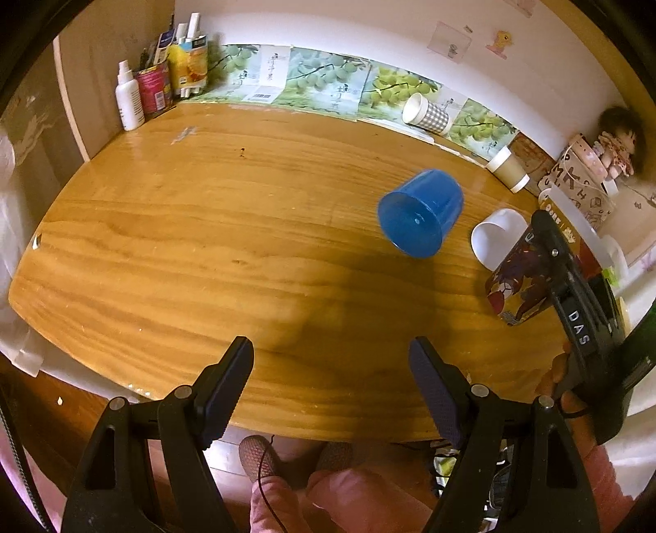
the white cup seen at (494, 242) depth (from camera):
243 mm
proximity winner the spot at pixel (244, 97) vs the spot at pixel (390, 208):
the spot at pixel (390, 208)
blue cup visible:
yes
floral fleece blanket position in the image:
no floral fleece blanket in this image
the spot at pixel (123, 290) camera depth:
168 mm
